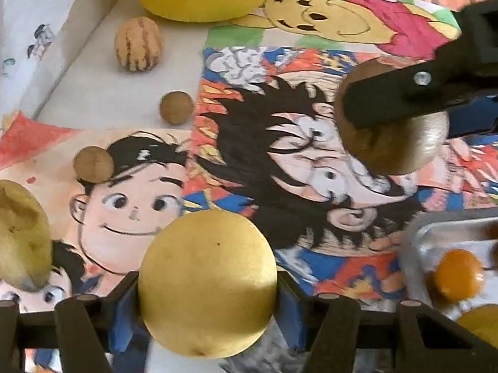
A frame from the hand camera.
(1) A tray lid slides in from the camera's right side. Which is hidden first: the tan round fruit near [395, 149] or the round yellow fruit near [208, 275]?
A: the tan round fruit
B: the round yellow fruit
Solution: A: the tan round fruit
(2) If a horizontal line sweeps up the photo from its bottom edge, which would it touch first, the tan round fruit near [395, 149] or the yellow-green oval fruit near [9, 229]?
A: the yellow-green oval fruit
B: the tan round fruit
Solution: A: the yellow-green oval fruit
(3) Trading the positions of the round yellow fruit near [208, 275] and the yellow-green oval fruit near [9, 229], which of them, the yellow-green oval fruit near [9, 229] or the round yellow fruit near [208, 275], moves to the left?
A: the yellow-green oval fruit
B: the round yellow fruit
Solution: B: the round yellow fruit
(4) As the camera sees it, on which side, left or right, is the tan round fruit near [395, 149] free to be touched without a sideways swipe also catching the yellow-green oval fruit near [9, 229]?
A: left
B: right
Solution: B: right
(5) Suppose the yellow-green oval fruit near [9, 229] and the round yellow fruit near [208, 275] traded spots. Would the yellow-green oval fruit near [9, 229] then be farther from the camera than the round yellow fruit near [208, 275]?
A: yes
B: no
Solution: B: no
